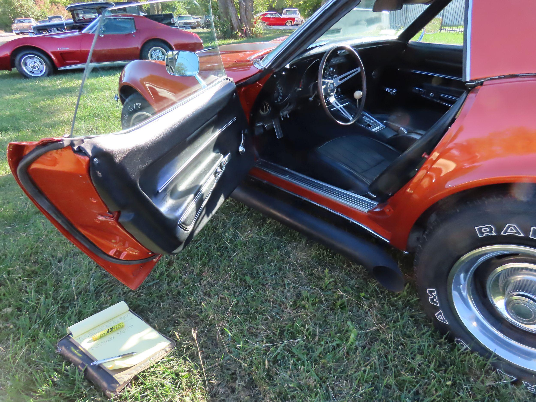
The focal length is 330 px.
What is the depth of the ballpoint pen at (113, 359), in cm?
167.0
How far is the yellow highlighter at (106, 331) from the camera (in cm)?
183.2
